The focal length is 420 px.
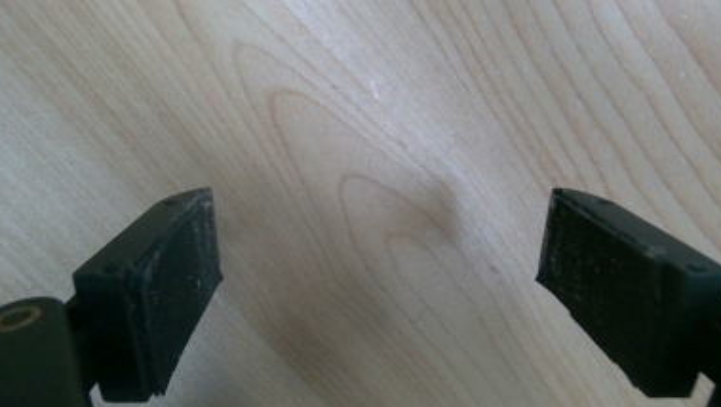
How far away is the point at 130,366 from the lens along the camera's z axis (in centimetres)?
6.3

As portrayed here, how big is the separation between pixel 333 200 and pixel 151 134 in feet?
0.172

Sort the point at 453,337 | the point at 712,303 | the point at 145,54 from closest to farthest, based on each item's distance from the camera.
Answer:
the point at 712,303, the point at 145,54, the point at 453,337

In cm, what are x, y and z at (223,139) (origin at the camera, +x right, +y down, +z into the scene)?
(-3.8, -1.7, 11.3)

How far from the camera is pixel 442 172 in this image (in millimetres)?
124

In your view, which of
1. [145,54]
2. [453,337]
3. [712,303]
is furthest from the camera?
[453,337]

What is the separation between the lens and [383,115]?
11.9 cm

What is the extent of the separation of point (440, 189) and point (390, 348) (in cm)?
5.1

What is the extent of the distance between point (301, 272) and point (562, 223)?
0.070 meters

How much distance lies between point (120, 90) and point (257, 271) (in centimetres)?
6.0

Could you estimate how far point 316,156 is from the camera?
117 mm

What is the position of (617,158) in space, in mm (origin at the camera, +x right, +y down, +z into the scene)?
(83, -14, 133)

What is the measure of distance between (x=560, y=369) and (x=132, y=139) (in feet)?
0.487

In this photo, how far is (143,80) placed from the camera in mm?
108

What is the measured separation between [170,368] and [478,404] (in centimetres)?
10.1

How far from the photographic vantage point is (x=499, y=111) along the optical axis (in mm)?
125

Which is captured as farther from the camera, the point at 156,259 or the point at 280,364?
the point at 280,364

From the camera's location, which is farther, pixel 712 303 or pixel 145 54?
pixel 145 54

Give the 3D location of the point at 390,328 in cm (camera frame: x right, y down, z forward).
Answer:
(0.9, 3.8, 12.6)

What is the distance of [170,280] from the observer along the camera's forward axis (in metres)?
0.070

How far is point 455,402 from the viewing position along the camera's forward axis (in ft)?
0.432

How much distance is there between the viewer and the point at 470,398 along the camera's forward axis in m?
0.132

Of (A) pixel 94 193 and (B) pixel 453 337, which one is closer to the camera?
(A) pixel 94 193
